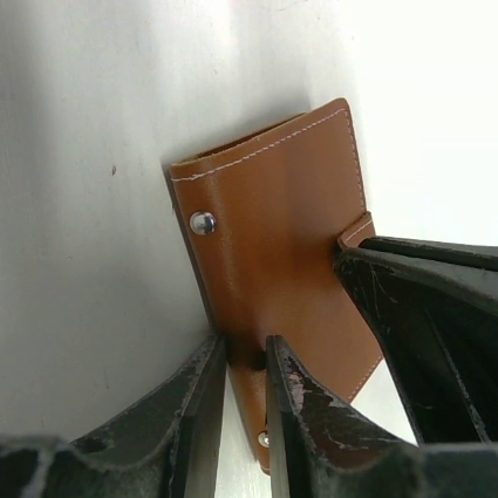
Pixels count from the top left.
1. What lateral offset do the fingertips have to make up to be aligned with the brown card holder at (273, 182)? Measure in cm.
I'd say 1.0cm to the right.
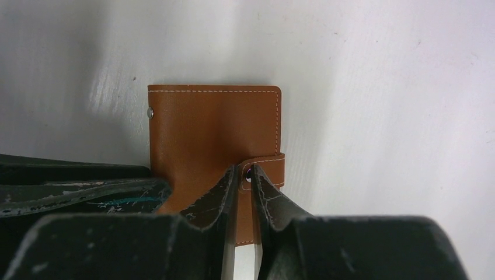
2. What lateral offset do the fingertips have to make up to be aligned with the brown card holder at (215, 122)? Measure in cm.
I'd say 1.7cm to the left.
